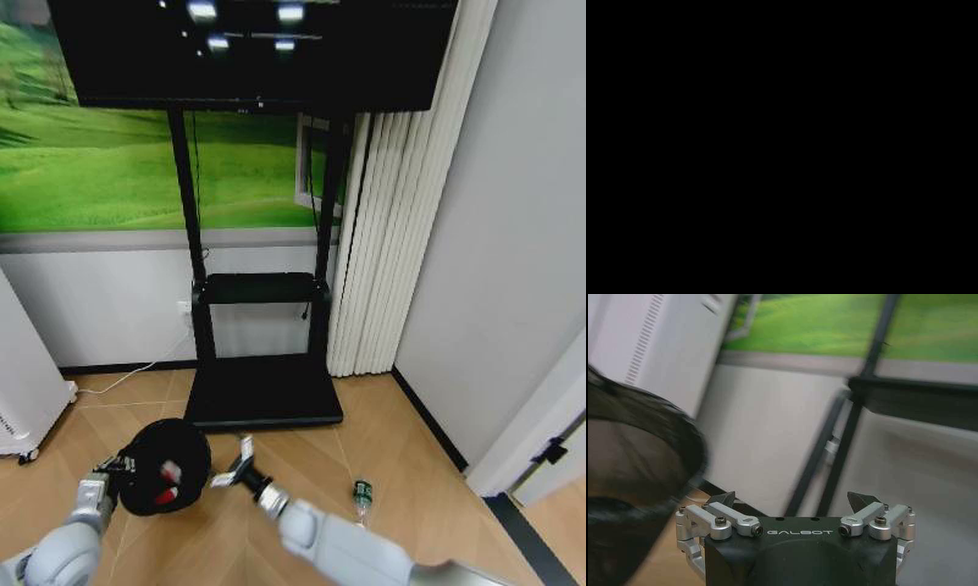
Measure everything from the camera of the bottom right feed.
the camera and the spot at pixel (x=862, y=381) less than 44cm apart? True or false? False.
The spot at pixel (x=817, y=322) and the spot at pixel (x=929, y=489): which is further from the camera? The spot at pixel (x=817, y=322).
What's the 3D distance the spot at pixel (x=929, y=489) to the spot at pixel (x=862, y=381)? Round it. 41cm.
